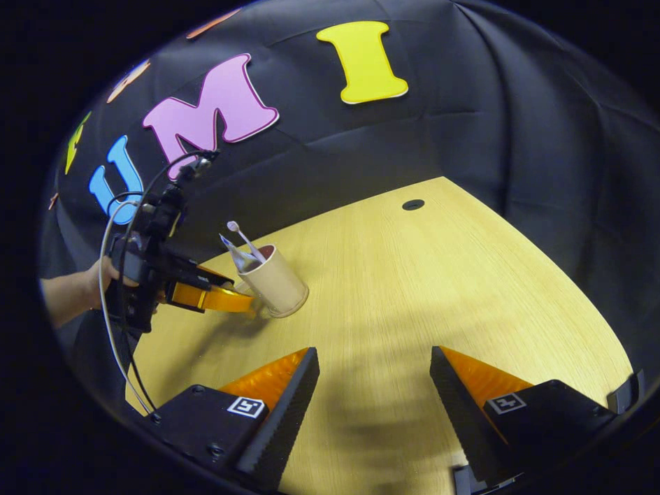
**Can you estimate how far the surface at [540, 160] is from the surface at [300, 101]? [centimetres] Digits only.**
59.2

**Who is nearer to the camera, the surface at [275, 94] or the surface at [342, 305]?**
surface at [342, 305]

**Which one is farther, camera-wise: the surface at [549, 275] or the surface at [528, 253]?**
surface at [528, 253]

